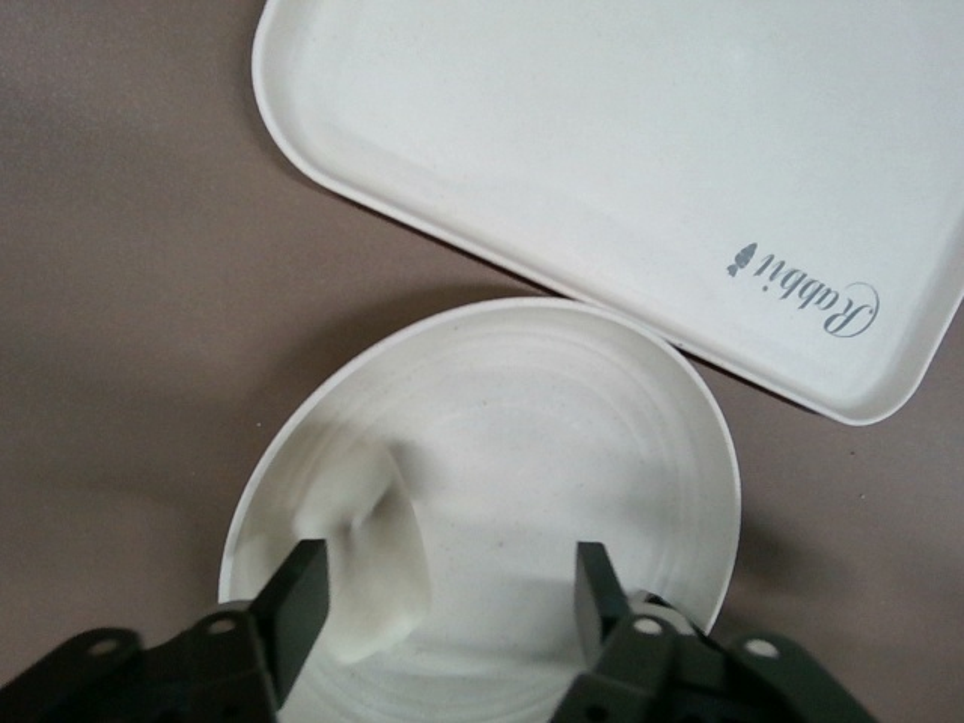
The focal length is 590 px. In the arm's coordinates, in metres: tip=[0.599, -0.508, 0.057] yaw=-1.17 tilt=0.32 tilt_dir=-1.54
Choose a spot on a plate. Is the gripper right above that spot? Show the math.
Plate: at (544, 425)
Spot straight below the gripper: (420, 520)
Gap right in the image ≈ 0.051 m
Gap up in the image ≈ 0.026 m
Image right, in the arm's axes = (cos(yaw), sin(yaw)) = (cos(-1.17), sin(-1.17)) = (0.390, -0.921)
Image up, in the arm's axes = (-sin(yaw), cos(yaw)) = (0.921, 0.390)
Move = gap right · image right + gap up · image up = 0.051 · (0.390, -0.921) + 0.026 · (0.921, 0.390) = (0.044, -0.037) m
Goal = tip + move = (0.599, -0.508) + (0.044, -0.037) = (0.643, -0.545) m
Distance to move = √(0.044² + (-0.037)²) = 0.057 m
Lined up (within 0.02 m)? 0.057 ≥ 0.02, so no
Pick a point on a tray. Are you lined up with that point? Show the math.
Tray: at (728, 172)
Spot straight below the gripper: (420, 520)
Gap right in the image ≈ 0.127 m
Gap up in the image ≈ 0.121 m
Image right, in the arm's axes = (cos(yaw), sin(yaw)) = (cos(-1.17), sin(-1.17)) = (0.390, -0.921)
Image up, in the arm's axes = (-sin(yaw), cos(yaw)) = (0.921, 0.390)
Move = gap right · image right + gap up · image up = 0.127 · (0.390, -0.921) + 0.121 · (0.921, 0.390) = (0.161, -0.070) m
Goal = tip + move = (0.599, -0.508) + (0.161, -0.070) = (0.760, -0.578) m
Distance to move = √(0.161² + (-0.070)²) = 0.176 m
Lined up (within 0.02 m)? 0.176 ≥ 0.02, so no
